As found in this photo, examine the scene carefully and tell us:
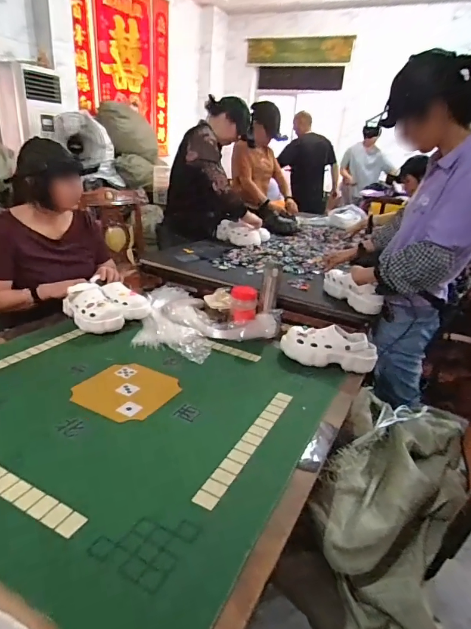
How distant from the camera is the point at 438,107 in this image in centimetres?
113.4

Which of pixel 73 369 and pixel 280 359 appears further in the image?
pixel 280 359

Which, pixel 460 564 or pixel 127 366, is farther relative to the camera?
pixel 460 564

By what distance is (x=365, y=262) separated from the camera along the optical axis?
1800 mm

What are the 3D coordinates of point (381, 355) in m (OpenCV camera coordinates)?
(0.530, 0.148, 1.405)

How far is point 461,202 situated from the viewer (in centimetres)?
104.7

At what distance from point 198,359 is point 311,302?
54.8 cm

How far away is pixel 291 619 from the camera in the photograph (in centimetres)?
107.4

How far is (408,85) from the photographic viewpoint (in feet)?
3.869

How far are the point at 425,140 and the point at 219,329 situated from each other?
86.7 cm

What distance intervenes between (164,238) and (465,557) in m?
2.117

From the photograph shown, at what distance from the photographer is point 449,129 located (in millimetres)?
1134

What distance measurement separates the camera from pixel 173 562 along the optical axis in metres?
0.553

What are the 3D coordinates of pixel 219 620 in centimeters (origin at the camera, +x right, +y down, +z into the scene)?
(-2.1, 38.4, 48.7)

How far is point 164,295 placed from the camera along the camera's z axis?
155.9 centimetres

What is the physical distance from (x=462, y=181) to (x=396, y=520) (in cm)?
85.5

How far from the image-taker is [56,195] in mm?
1438

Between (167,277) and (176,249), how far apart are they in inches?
29.67

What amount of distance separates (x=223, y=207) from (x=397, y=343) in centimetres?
126.9

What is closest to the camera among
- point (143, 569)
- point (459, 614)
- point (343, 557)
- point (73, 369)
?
point (143, 569)

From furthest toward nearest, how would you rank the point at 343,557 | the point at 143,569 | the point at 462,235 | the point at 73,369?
the point at 462,235 > the point at 73,369 > the point at 343,557 > the point at 143,569

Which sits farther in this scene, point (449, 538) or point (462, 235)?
point (462, 235)

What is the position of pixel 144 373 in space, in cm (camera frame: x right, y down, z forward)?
(-24.0, 15.6, 102.3)
